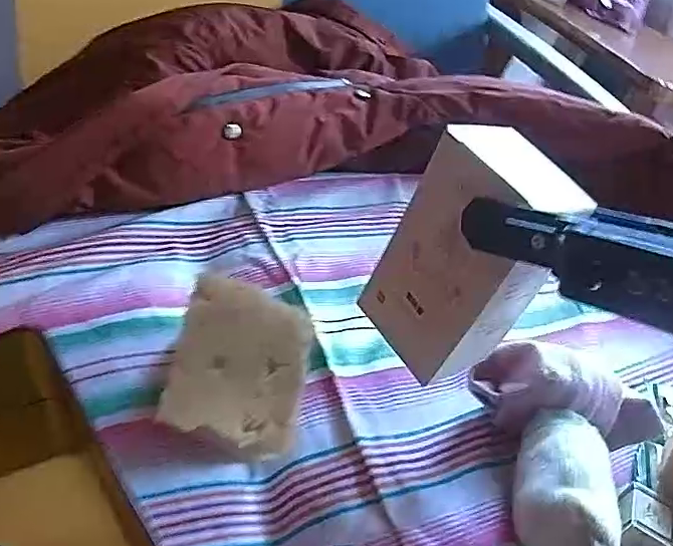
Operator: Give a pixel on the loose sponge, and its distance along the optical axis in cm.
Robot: (235,378), 25.0 cm
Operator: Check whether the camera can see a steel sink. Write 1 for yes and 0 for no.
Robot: 0
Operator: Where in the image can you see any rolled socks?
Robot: (566,483)
